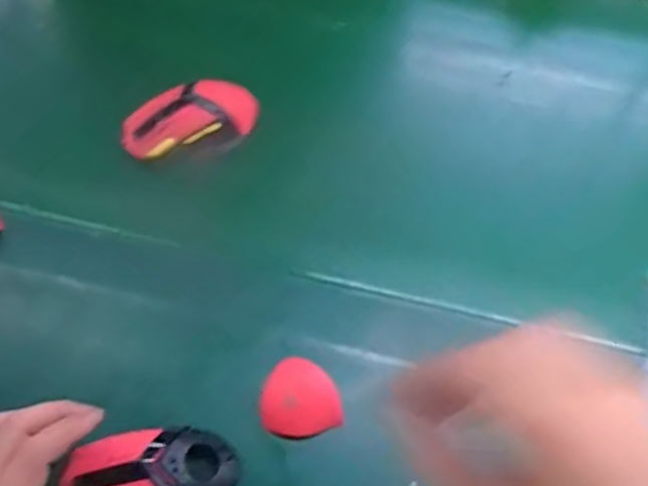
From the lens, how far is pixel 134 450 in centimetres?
48.1

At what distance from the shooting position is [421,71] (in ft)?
2.294

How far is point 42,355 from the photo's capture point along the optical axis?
57.9 cm

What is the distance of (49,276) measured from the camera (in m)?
0.597

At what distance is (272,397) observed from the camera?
1.639 feet

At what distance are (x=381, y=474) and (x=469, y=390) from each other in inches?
10.24

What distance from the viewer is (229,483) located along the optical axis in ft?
1.615

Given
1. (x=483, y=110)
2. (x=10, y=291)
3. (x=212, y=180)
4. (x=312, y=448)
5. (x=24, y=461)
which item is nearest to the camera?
(x=24, y=461)

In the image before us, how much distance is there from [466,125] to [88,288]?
0.380 meters

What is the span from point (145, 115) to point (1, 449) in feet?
1.010

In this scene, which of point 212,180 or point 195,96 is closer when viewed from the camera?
point 195,96

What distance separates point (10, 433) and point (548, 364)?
0.341 meters

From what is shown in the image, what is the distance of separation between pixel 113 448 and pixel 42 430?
6.4 cm

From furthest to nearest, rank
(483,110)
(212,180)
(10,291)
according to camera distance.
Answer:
1. (212,180)
2. (483,110)
3. (10,291)

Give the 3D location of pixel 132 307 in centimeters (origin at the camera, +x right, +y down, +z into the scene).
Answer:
(-16.6, 5.6, 59.9)

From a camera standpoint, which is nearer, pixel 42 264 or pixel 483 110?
pixel 42 264

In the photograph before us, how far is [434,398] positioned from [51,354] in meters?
0.417

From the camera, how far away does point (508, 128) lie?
65.7 centimetres

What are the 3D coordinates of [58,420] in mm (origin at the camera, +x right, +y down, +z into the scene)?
(-168, 112, 435)

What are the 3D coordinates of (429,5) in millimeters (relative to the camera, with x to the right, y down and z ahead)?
(109, -245, 713)

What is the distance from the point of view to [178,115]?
0.611 m

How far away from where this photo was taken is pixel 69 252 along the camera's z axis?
60.3cm

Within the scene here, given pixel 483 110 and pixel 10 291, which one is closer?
pixel 10 291
